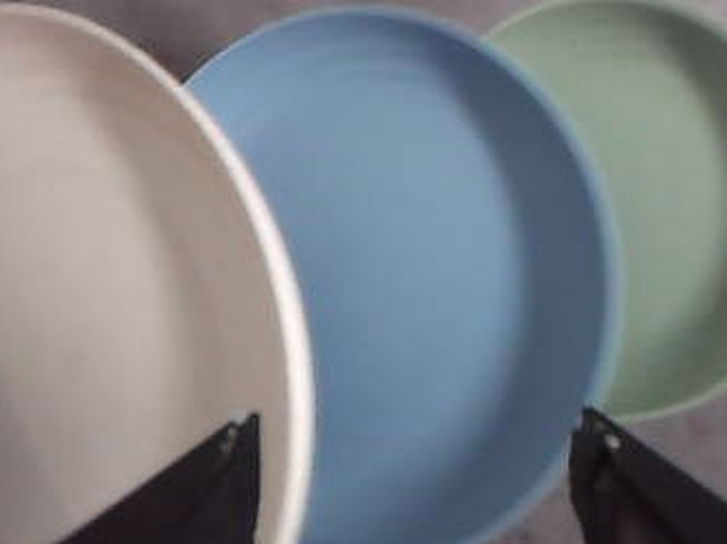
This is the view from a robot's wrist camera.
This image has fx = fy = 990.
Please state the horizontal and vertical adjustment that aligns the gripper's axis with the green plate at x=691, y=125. 12.6 cm to the right and 3.6 cm down
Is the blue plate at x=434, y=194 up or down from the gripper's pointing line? down
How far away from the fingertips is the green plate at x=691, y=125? about 35.8 cm
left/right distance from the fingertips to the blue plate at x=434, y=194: 0.6 cm to the right
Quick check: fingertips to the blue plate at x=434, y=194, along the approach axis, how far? about 23.3 cm
